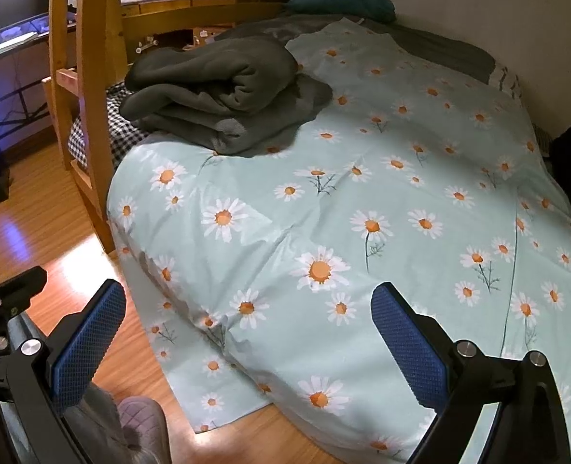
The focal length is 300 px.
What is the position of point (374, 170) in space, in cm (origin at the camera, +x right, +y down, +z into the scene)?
(16.4, -10.8, 51.5)

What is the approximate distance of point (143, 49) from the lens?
4.870ft

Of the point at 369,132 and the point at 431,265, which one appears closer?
the point at 431,265

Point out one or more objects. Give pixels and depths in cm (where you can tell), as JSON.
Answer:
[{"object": "monitor", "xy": [8, 2]}, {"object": "pale green daisy-print sheet", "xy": [346, 205], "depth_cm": 43.9}, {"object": "thick grey garment", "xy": [220, 99], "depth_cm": 44.5}]

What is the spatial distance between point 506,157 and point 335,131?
451mm

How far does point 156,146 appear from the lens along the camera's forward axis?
50.7 cm

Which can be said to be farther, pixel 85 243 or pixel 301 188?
pixel 85 243

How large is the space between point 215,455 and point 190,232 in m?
0.561

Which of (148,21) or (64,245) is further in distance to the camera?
(64,245)

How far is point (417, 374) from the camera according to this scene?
83mm

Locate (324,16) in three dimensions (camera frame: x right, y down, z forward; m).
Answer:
(0.164, -0.765, 0.857)

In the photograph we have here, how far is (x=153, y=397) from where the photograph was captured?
2.115 feet

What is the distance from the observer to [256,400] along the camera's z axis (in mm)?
658

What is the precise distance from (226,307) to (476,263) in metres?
0.374

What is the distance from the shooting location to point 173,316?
69.8cm

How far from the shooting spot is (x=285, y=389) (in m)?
0.351

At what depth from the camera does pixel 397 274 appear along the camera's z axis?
1.188 feet

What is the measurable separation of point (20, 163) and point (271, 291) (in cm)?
202.6
